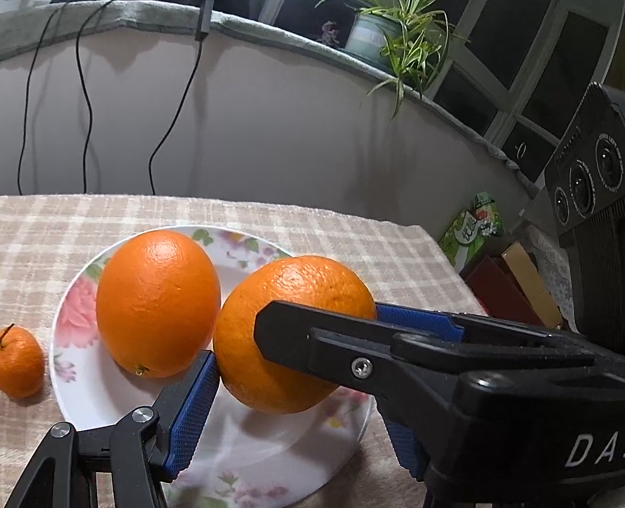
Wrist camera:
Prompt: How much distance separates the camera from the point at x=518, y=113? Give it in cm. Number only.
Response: 149.3

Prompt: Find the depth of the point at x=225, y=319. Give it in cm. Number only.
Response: 10.6

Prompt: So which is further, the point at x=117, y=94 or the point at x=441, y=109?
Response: point at x=441, y=109

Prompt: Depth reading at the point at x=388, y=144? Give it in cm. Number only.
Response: 54.9

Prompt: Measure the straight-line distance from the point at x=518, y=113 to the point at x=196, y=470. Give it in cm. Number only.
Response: 225.0

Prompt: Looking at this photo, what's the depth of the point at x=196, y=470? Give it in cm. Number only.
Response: 9.8

